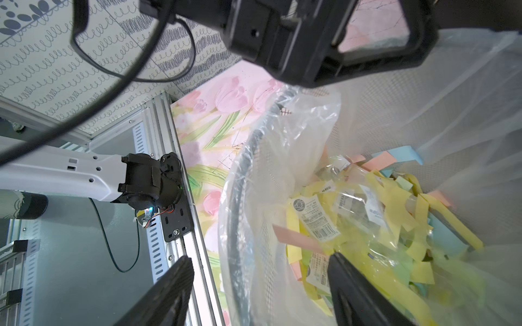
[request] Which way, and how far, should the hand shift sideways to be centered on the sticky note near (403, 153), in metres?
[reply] 0.18 m to the right
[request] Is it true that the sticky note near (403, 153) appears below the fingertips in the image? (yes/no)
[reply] No
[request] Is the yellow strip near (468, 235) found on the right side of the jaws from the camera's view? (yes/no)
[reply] Yes
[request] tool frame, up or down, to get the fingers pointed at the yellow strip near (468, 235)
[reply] Down
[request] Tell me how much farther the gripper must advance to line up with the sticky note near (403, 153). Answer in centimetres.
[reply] 14 cm
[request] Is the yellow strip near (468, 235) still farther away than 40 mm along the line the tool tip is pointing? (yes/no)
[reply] Yes
